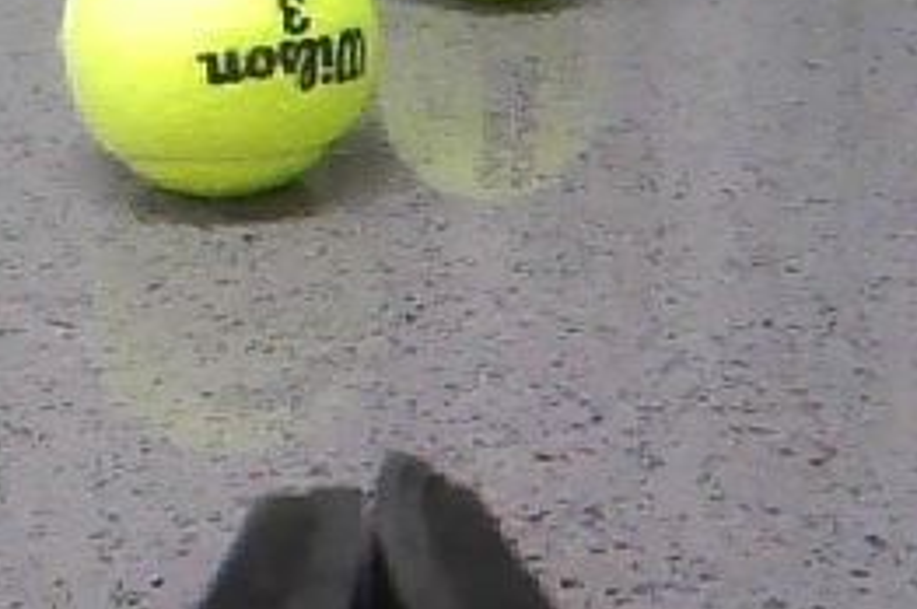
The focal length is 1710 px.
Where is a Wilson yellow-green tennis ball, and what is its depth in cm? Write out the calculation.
Pixel: (215, 1)
Edges: (64, 38), (376, 38)
Apparent size = 376 - 64 = 312 px
True size ~ 6.6 cm
Distance = focal length * true size / apparent size = 1710 * 6.6 / 312 = 36.2 cm
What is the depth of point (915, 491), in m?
0.275
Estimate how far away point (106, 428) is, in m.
0.294
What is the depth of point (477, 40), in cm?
48.4
